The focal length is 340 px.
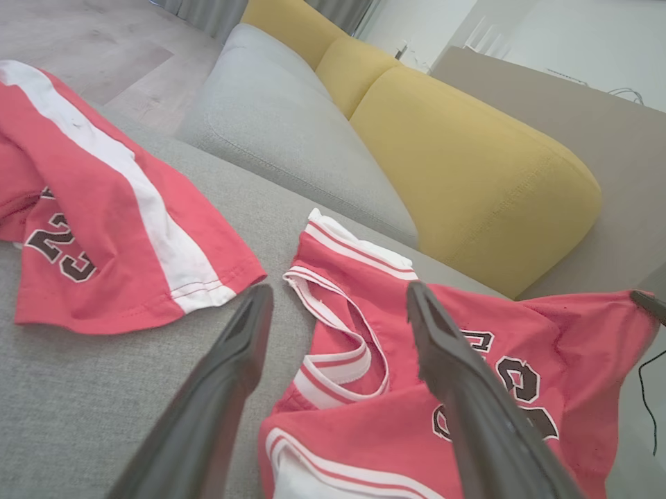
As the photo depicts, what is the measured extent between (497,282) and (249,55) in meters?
1.12

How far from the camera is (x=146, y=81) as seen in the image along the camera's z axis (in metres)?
1.40

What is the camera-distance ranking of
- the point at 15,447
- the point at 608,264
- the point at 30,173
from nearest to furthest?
the point at 15,447, the point at 30,173, the point at 608,264

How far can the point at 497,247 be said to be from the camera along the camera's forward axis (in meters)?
0.78

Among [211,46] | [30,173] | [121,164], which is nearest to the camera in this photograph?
[30,173]

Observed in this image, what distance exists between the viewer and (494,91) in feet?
4.18

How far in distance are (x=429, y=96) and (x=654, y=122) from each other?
0.59 meters

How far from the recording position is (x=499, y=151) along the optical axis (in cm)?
76.0

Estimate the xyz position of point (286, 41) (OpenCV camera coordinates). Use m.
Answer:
(-0.319, -1.429, 2.257)

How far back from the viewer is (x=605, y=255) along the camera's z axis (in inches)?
30.21

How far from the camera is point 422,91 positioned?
1.13 metres

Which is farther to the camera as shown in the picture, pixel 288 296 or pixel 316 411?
pixel 288 296

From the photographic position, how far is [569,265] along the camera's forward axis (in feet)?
2.71

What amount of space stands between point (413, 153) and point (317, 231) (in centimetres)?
79.6

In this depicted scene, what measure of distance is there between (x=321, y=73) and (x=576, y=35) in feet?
4.60

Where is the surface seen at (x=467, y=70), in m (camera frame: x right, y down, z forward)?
(0.593, -0.792, 1.447)

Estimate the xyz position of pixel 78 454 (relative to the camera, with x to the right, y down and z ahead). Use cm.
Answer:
(-11.1, 9.0, 14.4)

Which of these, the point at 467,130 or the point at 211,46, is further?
the point at 211,46

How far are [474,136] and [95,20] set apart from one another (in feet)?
6.27

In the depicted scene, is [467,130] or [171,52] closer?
[467,130]

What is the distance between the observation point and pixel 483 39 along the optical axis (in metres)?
1.66

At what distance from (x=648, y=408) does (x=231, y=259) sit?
3.241 feet

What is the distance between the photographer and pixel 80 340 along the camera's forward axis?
17.2 centimetres
